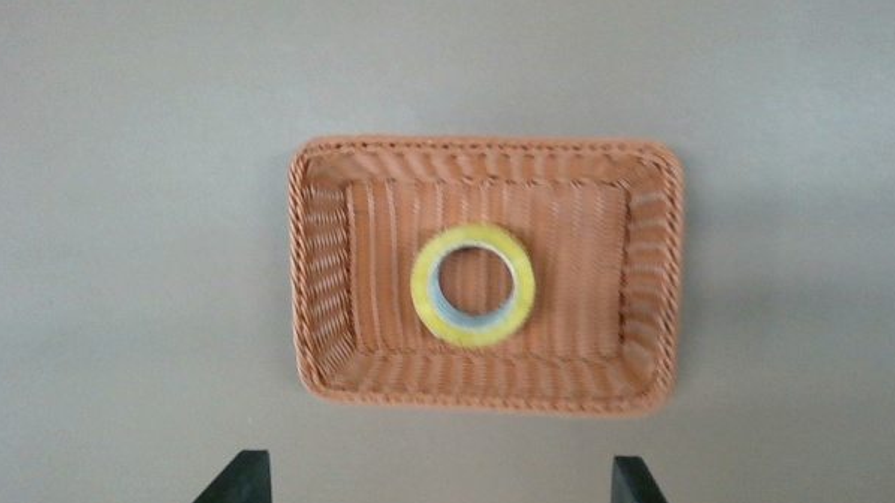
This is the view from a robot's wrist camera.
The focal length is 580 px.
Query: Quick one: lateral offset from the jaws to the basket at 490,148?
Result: Right 0.019 m
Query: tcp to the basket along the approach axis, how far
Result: Approx. 0.351 m
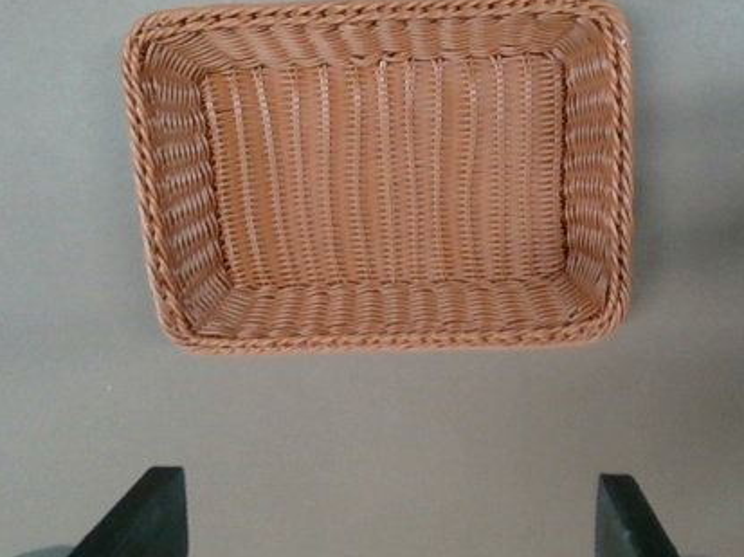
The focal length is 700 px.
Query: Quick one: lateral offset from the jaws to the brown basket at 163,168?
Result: Left 0.187 m
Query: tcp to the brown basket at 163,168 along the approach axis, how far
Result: Approx. 0.345 m
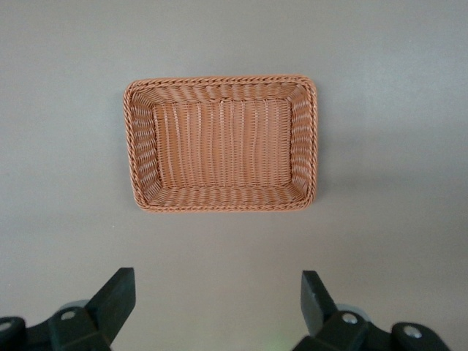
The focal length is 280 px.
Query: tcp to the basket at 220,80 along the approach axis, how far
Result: Approx. 0.350 m
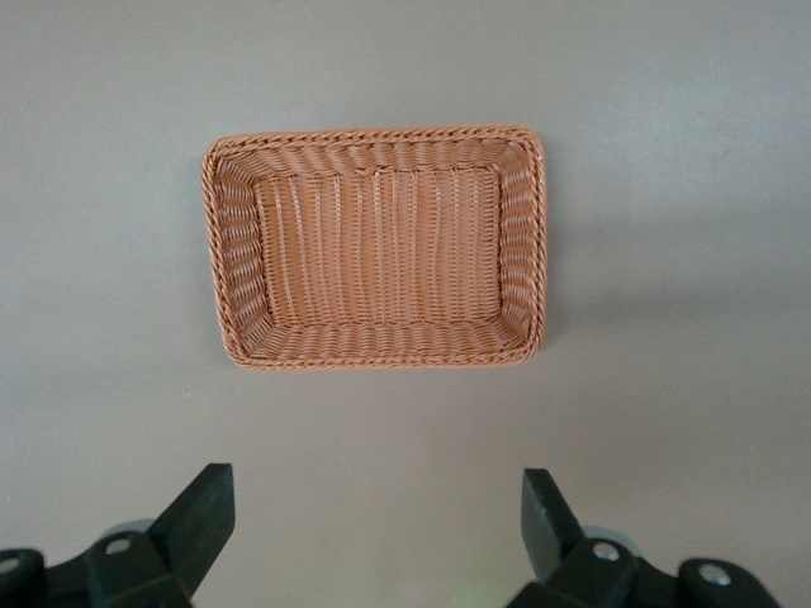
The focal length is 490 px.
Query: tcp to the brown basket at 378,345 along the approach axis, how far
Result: Approx. 0.385 m
